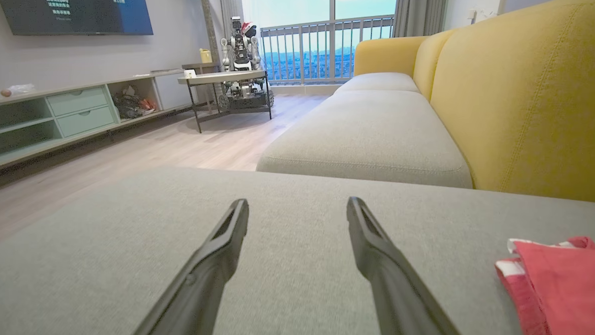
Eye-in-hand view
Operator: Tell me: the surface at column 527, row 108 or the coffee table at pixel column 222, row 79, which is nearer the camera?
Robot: the surface at column 527, row 108
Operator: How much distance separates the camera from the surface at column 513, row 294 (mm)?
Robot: 188 mm
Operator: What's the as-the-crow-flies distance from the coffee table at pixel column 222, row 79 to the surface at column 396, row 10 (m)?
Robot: 2.53 m
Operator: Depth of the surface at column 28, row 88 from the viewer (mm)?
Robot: 1640 mm
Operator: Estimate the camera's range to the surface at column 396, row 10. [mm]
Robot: 3234 mm
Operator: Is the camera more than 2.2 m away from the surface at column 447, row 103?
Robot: nope
